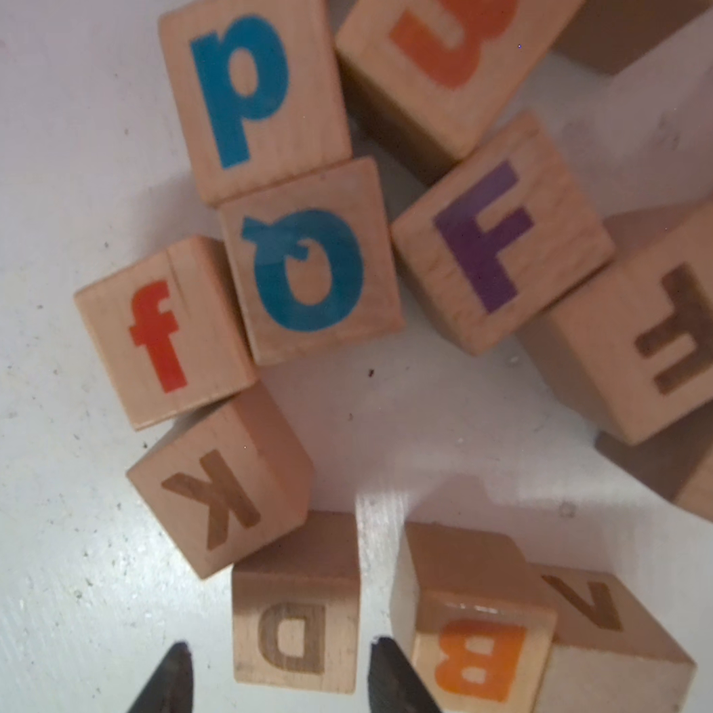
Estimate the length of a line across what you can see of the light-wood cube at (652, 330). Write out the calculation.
Actual size ≈ 3.0 cm
Edge pixels: (613, 264), (698, 405)
Size in pixels = √((698 - 613)² + (405 - 264)²) = 165 px
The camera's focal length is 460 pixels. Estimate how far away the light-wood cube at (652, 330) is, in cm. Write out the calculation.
Distance = focal length · actual size / size in pixels = 460 · 3.0 / 165 = 8.4 cm
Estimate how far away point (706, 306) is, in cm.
8.0
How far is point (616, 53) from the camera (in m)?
0.090
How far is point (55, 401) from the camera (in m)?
0.132
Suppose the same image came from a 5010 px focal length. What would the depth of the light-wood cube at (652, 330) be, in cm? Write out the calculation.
Distance = focal length · actual size / size in pixels = 5010 · 3.0 / 165 = 91.1 cm
